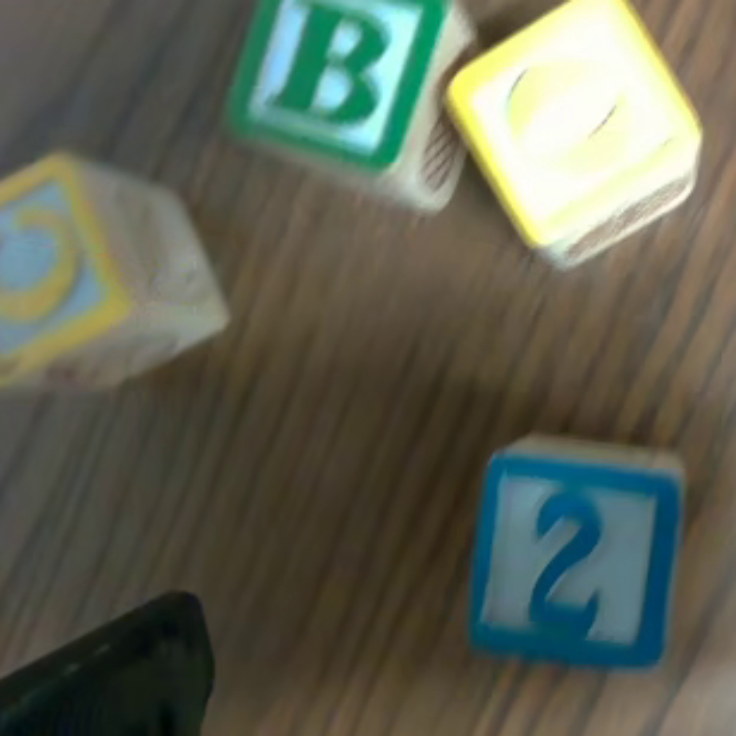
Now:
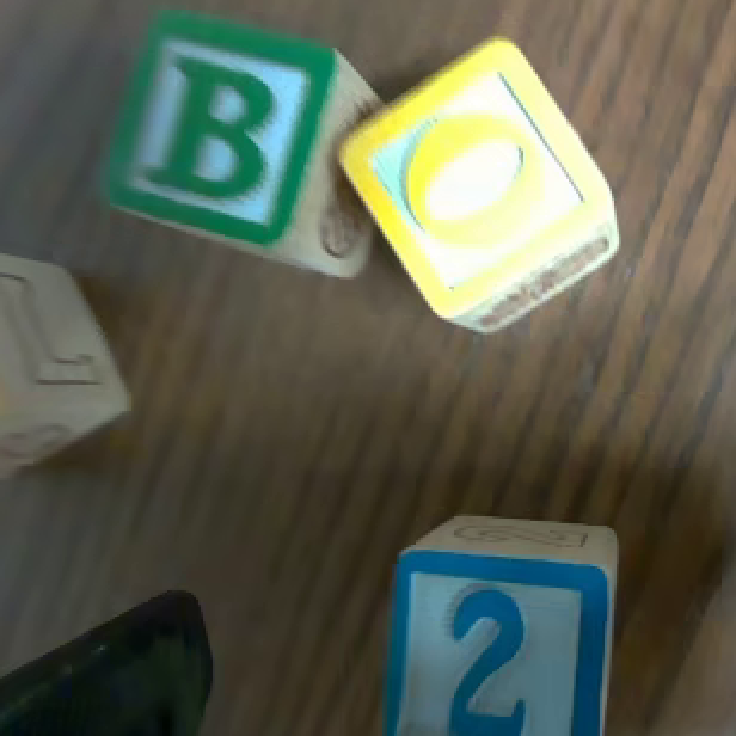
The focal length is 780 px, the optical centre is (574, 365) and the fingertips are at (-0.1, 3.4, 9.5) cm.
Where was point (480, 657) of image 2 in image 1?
[559, 552]
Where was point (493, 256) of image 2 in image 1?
[584, 188]
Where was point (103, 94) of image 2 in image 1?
[212, 35]
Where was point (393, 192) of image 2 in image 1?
[496, 124]
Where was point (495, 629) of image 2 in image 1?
[575, 528]
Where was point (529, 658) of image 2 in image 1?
[604, 555]
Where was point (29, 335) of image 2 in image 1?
[149, 251]
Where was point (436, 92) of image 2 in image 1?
[541, 31]
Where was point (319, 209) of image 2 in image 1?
[422, 140]
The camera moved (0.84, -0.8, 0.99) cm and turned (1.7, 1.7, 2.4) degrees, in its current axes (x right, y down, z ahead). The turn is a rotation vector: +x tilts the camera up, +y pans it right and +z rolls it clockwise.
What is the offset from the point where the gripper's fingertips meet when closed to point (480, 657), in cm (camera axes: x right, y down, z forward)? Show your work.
Match in image 1: (559, 552)
Lens distortion: small
Corrected for the turn = (559, 552) rotated by (-1.7, -1.7, -2.4) degrees = (544, 578)
Parallax in y = 578 - 657 = -79 px
Pixels from centre = 578 - 365 = 213 px
Depth = (focal length * move down - pixels from centre * move ahead) / parallax = (780 * (-0.8) - 213 * 0.99) / (-79) = (-624 - 210.87) / (-79) = -834.87 / (-79) = 10.6 cm
Right of the camera = (x - centre x) * depth / focal length = (480 - 574) * 10.6 / 780 = -1.3 cm
Down from the camera = (y - centre y) * depth / focal length = (657 - 365) * 10.6 / 780 = 4.0 cm
Offset = (right, down, depth) - fingertips = (-1.3, 4.0, 10.6) - (-0.1, 3.4, 9.5) = (-1.2, 0.6, 1.1) cm
Between the fingers? maybe
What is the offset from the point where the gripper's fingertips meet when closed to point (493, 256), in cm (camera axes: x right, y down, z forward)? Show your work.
Match in image 1: (584, 188)
Lens distortion: small
Corrected for the turn = (584, 188) rotated by (-1.7, -1.7, -2.4) degrees = (554, 212)
Parallax in x = 554 - 493 = 61 px
Pixels from centre = 554 - 574 = -20 px
Depth = (focal length * move right - pixels from centre * move ahead) / parallax = (780 * 0.84 - (-20) * 0.99) / 61 = (655.2 - (-19.8)) / 61 = 675 / 61 = 11.1 cm
Right of the camera = (x - centre x) * depth / focal length = (493 - 574) * 11.1 / 780 = -1.2 cm
Down from the camera = (y - centre y) * depth / focal length = (256 - 365) * 11.1 / 780 = -1.6 cm
Offset = (right, down, depth) - fingertips = (-1.2, -1.6, 11.1) - (-0.1, 3.4, 9.5) = (-1.1, -5.0, 1.6) cm
Between the fingers? no
